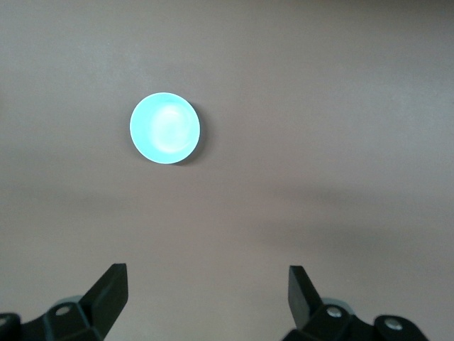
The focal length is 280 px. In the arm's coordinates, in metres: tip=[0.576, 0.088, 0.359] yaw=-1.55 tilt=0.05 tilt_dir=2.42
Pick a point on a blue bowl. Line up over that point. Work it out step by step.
Blue bowl: pixel (164, 126)
Spot straight below the gripper: (227, 173)
Gap right in the picture ~ -0.112 m
Gap up in the picture ~ 0.091 m
Picture right, in the arm's axes = (cos(yaw), sin(yaw)) = (cos(-1.55), sin(-1.55)) = (0.021, -1.000)
Picture up, in the arm's axes = (-sin(yaw), cos(yaw)) = (1.000, 0.021)
Move = gap right * picture right + gap up * picture up = -0.112 * (0.021, -1.000) + 0.091 * (1.000, 0.021) = (0.089, 0.114) m
New position = tip + move = (0.576, 0.088) + (0.089, 0.114) = (0.665, 0.202) m
Length of the move = sqrt(0.089**2 + 0.114**2) = 0.145 m
Already lined up (within 0.02 m)? 0.145 >= 0.02, so no
